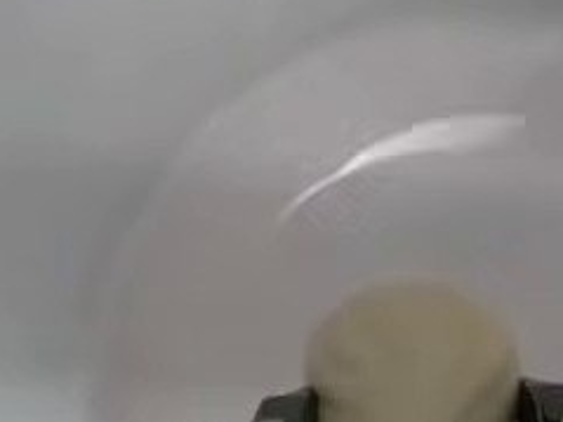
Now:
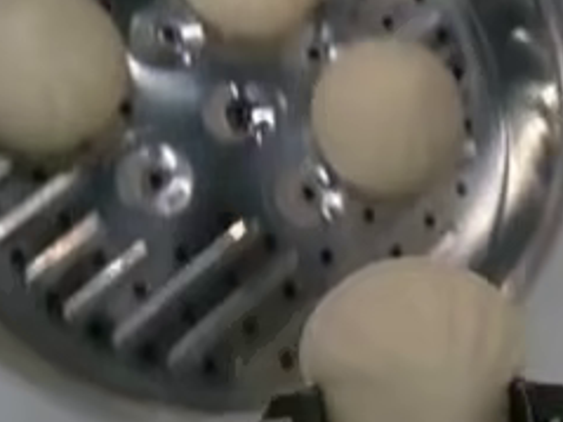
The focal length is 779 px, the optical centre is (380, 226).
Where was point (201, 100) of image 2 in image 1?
out of view
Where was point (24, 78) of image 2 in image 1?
out of view
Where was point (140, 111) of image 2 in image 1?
out of view
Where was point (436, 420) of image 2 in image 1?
moved
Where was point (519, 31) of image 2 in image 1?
out of view
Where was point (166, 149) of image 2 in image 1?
out of view
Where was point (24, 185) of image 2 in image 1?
out of view
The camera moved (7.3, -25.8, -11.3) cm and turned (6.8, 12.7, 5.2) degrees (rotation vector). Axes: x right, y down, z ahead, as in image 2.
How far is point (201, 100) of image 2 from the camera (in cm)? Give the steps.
In image 1: out of view, so can't triangulate
Estimated depth ~ 37.7 cm
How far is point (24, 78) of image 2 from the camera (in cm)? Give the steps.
In image 1: out of view, so can't triangulate
Estimated depth ~ 31.8 cm
